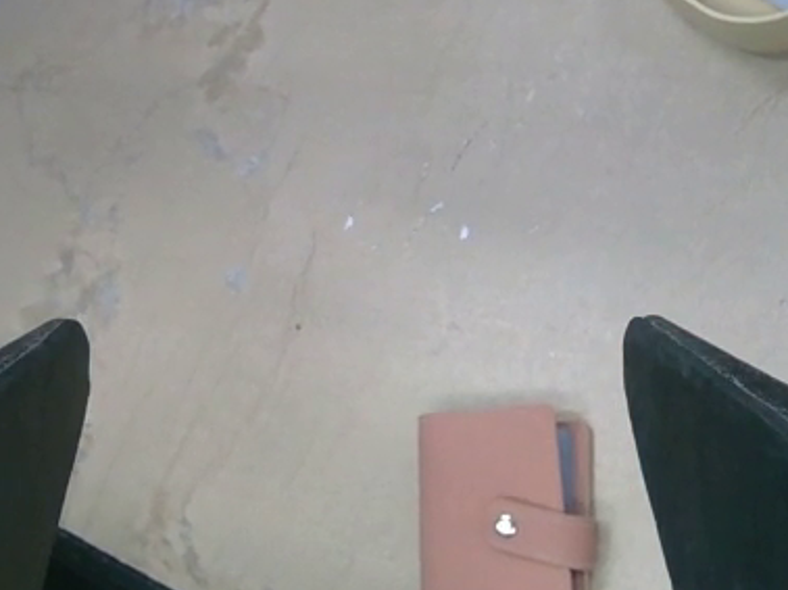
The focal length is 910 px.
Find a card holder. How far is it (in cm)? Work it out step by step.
Location: (509, 530)
Endpoints: (420, 536), (597, 536)
Span in pixels = 597 - 420 = 177 px
Physical span ≈ 8.1 cm
Depth = focal length × physical span / span in pixels = 910 × 8.1 / 177 = 41.6 cm
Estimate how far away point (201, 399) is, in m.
0.53
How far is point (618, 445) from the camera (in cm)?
39.2
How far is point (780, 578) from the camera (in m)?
0.09
